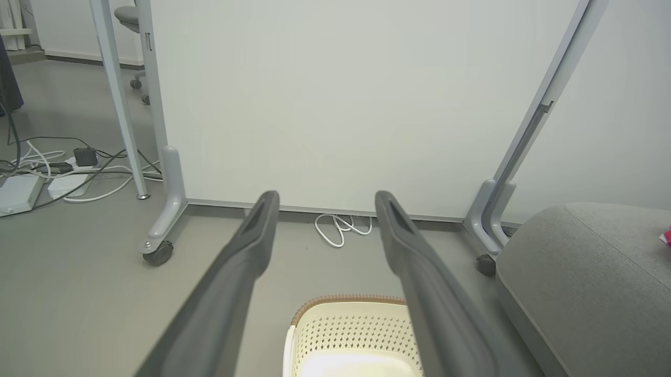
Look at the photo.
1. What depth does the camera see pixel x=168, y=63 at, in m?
0.563
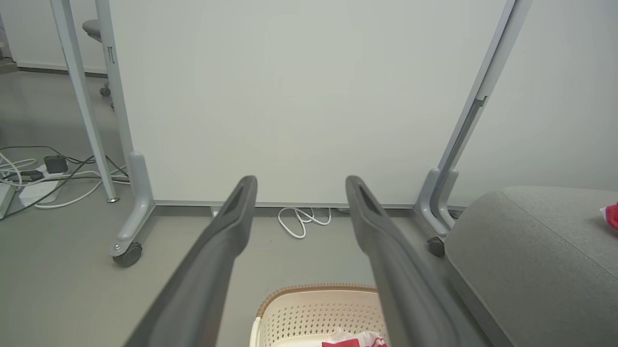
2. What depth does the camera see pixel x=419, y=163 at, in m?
0.800
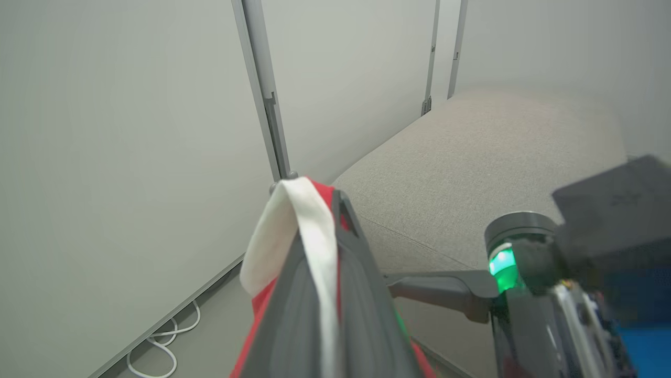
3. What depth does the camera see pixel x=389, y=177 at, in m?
0.551
